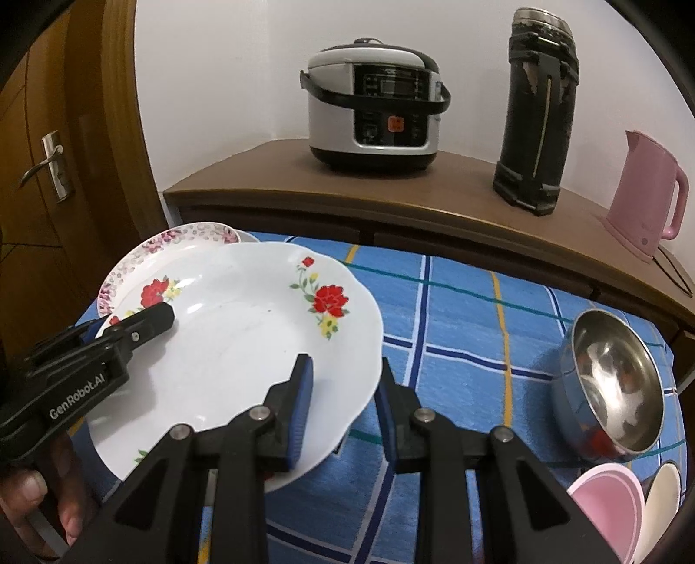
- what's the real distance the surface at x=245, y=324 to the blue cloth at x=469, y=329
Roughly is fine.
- 178 millimetres.
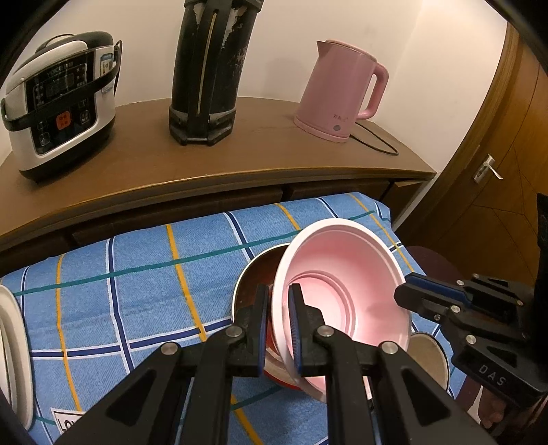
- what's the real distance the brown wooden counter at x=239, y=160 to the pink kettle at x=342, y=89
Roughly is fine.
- 283 millimetres.
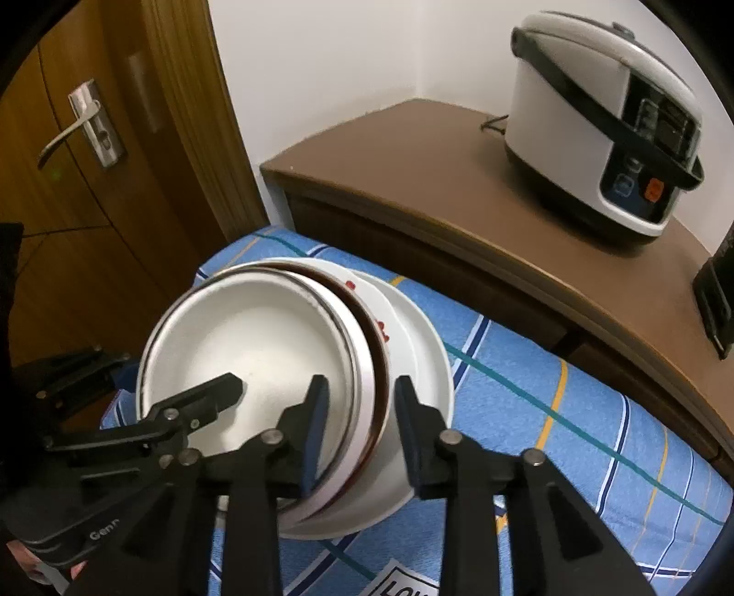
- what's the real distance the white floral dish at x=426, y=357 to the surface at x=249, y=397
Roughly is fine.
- 118 millimetres.
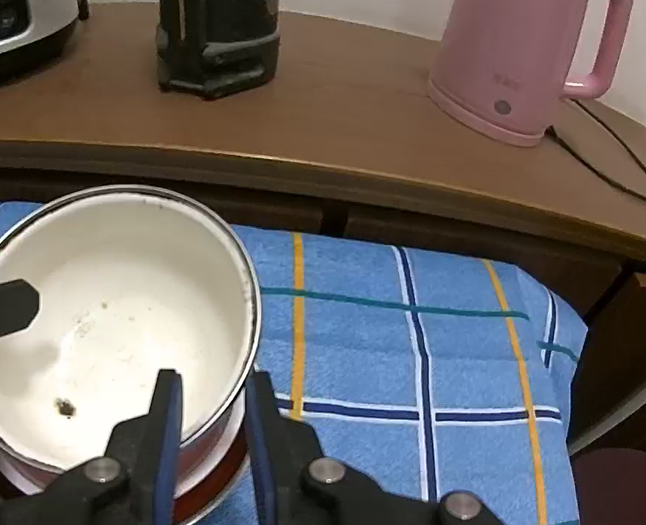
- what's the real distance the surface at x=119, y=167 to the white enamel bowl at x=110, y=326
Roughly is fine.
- 179 millimetres.
